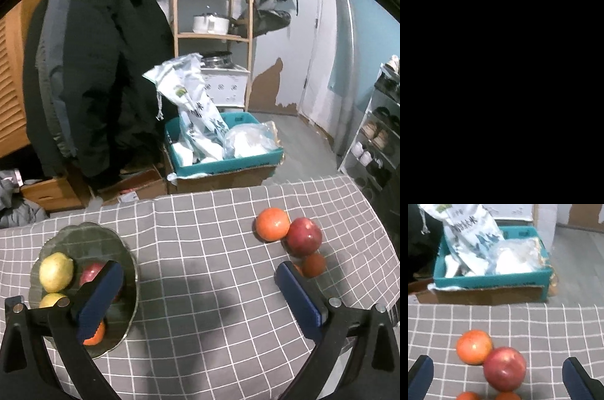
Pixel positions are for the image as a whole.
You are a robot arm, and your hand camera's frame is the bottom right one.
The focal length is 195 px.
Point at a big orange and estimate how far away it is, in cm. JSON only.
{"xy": [473, 346], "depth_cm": 32.6}
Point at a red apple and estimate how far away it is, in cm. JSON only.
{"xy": [504, 368], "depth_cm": 28.8}
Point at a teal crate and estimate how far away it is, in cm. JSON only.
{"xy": [492, 280], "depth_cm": 54.9}
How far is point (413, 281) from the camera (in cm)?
93.0
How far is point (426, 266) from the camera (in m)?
0.956
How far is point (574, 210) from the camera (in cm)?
140.3
